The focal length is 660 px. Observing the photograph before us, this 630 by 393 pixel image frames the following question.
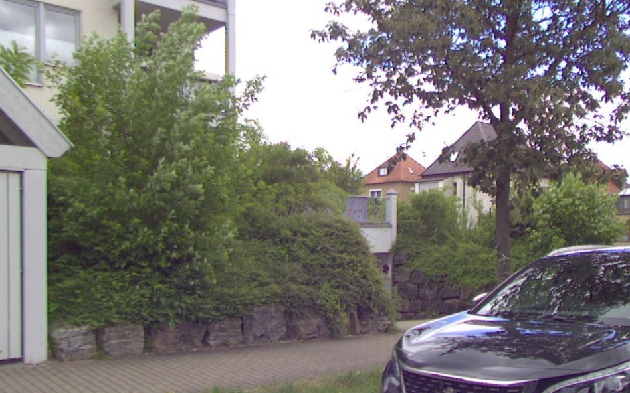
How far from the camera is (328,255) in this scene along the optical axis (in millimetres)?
11234

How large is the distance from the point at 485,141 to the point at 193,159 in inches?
174

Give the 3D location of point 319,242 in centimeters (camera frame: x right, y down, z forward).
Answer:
(10, 77, 1145)

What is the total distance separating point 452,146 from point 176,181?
11.9 feet

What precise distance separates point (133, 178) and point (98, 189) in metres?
0.47

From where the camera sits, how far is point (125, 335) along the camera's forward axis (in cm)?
809

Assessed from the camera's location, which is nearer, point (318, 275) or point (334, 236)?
point (318, 275)

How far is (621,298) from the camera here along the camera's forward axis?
6185mm

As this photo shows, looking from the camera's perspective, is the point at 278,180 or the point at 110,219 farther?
the point at 278,180

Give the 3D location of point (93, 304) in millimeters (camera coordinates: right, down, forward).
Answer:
(-2752, 1299, 8154)

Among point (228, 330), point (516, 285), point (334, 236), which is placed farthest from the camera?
point (334, 236)

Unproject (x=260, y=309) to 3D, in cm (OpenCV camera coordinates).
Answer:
(-78, 157, 951)

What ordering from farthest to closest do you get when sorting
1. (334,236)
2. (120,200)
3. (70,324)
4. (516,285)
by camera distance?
(334,236)
(120,200)
(70,324)
(516,285)

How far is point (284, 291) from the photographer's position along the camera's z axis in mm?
10039

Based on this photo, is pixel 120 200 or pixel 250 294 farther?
pixel 250 294

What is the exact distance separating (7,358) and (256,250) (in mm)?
4493

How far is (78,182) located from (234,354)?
3.10 metres

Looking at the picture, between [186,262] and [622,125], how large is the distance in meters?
5.71

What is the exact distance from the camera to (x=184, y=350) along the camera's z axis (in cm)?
852

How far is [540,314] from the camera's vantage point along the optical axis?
4359mm

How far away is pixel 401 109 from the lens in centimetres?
841

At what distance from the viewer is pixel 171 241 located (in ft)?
28.7

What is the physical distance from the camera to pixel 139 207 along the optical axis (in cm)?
867
